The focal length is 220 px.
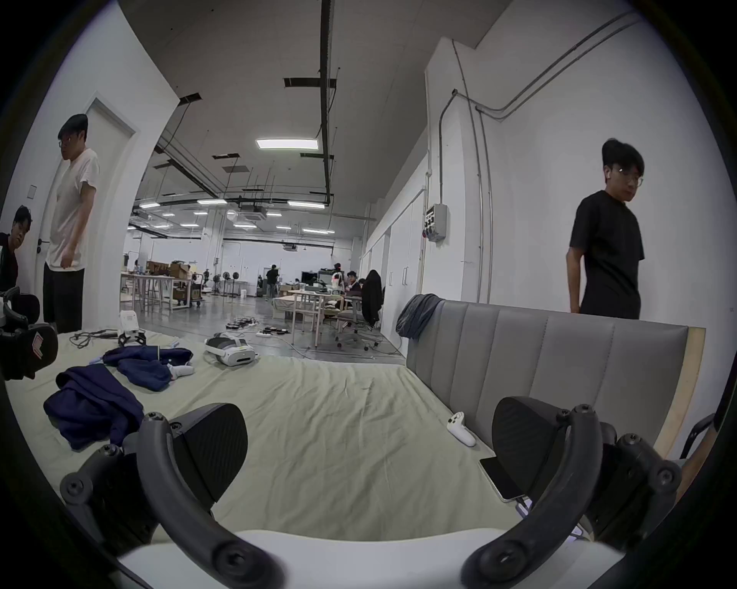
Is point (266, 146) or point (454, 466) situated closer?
point (454, 466)

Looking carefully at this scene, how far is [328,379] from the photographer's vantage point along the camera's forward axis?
85.6 centimetres

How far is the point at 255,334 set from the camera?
3.105 metres

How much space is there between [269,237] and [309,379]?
6188 millimetres

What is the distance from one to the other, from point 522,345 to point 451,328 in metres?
0.326

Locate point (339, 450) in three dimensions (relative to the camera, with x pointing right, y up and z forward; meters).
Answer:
(-0.070, -0.368, 0.431)

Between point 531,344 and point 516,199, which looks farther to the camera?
point 516,199

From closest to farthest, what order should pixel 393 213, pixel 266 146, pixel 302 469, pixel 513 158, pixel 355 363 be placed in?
pixel 302 469 → pixel 355 363 → pixel 513 158 → pixel 266 146 → pixel 393 213

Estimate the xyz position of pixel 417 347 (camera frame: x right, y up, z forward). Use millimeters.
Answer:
(237, -251, 1011)

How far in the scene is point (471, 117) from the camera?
179.2cm

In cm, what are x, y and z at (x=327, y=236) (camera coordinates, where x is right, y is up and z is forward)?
(-122.4, 176.1, 625.3)

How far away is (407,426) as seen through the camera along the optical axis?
0.558m

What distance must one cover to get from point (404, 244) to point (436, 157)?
154.6 cm

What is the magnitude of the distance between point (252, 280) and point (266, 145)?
12.941ft

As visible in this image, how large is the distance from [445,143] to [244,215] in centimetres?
598.9

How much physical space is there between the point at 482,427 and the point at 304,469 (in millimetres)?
470

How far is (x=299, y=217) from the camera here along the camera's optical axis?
20.026 ft

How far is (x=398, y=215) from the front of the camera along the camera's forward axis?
4.139 metres

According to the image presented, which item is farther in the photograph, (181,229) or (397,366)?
(181,229)

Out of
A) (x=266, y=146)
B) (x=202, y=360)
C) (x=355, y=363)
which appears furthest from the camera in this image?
(x=266, y=146)

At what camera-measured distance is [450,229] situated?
6.796ft

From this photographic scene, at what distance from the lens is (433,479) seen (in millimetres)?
343

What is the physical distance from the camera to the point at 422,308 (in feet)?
3.085
